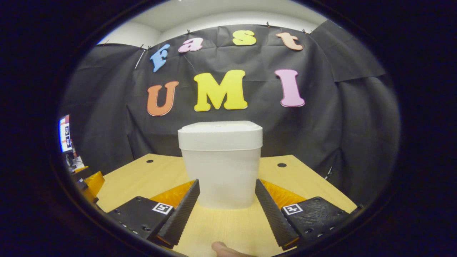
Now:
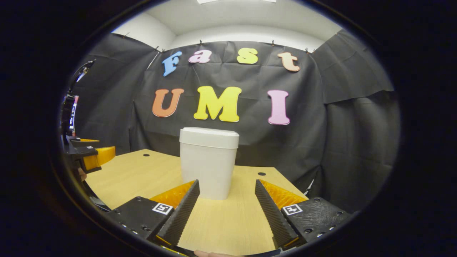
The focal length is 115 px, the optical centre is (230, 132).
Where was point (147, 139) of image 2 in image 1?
[148, 142]
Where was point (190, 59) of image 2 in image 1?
[179, 49]
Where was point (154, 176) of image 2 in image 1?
[161, 187]
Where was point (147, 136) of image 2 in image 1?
[147, 139]
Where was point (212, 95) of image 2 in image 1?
[212, 82]
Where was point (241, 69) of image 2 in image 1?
[240, 51]
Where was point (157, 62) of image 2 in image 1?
[144, 60]
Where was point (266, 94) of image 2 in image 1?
[274, 74]
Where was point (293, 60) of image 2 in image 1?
[294, 40]
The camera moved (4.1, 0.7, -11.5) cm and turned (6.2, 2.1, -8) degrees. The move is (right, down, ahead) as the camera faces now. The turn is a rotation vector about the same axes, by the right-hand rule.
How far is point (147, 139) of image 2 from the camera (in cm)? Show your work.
Match in image 1: (148, 142)
Lens distortion: too large to triangulate
Estimated depth ~ 86.4 cm
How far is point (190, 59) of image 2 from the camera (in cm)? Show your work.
Match in image 1: (179, 49)
Lens distortion: too large to triangulate
Estimated depth ~ 86.9 cm
